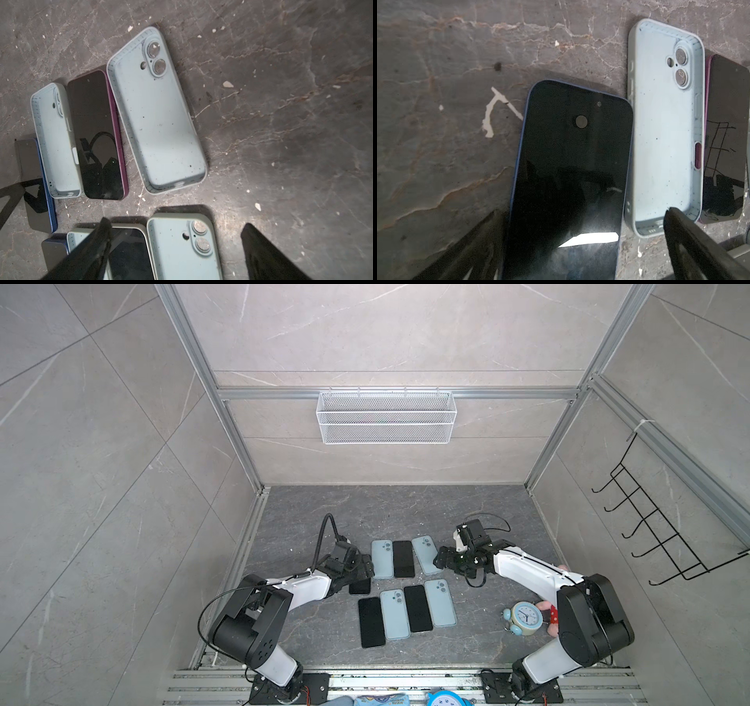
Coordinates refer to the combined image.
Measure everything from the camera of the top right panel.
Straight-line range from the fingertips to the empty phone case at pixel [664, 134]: 0.095 meters.
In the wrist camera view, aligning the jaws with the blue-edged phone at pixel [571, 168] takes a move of 0.008 meters left and 0.016 meters up.
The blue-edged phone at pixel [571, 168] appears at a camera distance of 0.107 meters.
